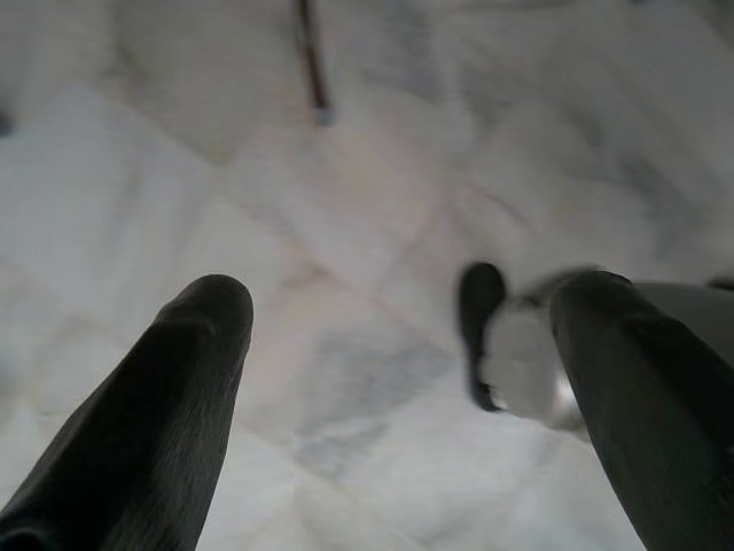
Input: At what distance from the camera does point x=57, y=444 appear? Reply in plain English.
Output: The image puts point x=57, y=444 at a depth of 59 mm.
Input: Between point x=57, y=444 and point x=429, y=247, what's the distance? Reply in plain English.
Output: The 3D distance between point x=57, y=444 and point x=429, y=247 comes to 562 mm.
Input: Estimate the depth separation of point x=288, y=110 relative to point x=161, y=388. Reply in plain English.
Output: The additional distance from the camera to point x=288, y=110, beyond point x=161, y=388, is 553 mm.
Input: Point x=154, y=396 from point x=288, y=110, distance? Reply in plain English.
Output: Measured point to point, point x=154, y=396 and point x=288, y=110 are 608 mm apart.
